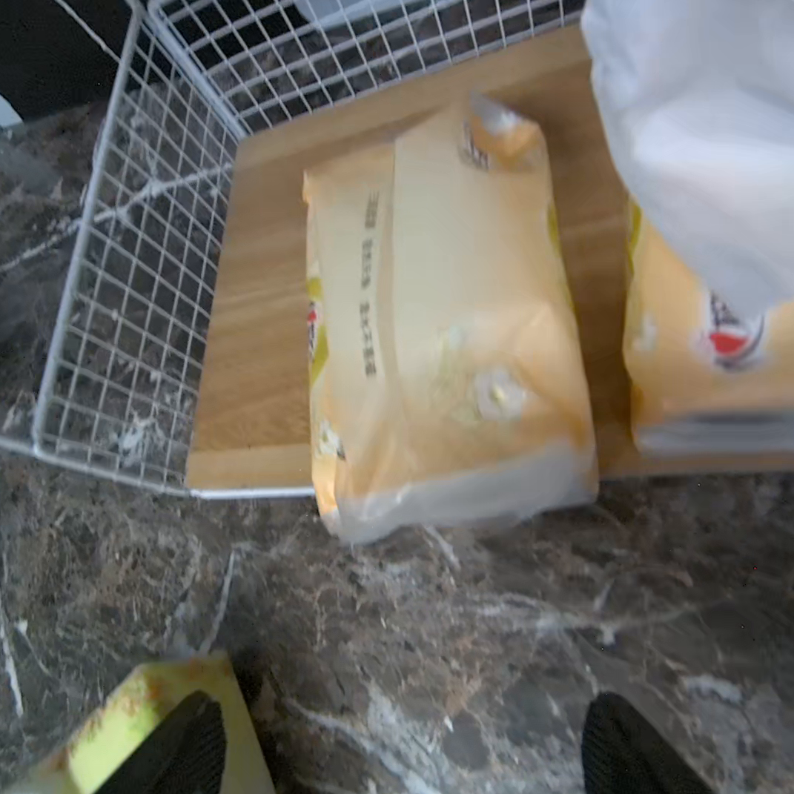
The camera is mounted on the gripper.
Input: Which side edge of the image is the white tissue not nearer to than the pale yellow pack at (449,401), right or left?
Output: left
Input: Which direction, left or right, in the image should the white tissue be carried to place it onto the pale yellow pack?
Output: left
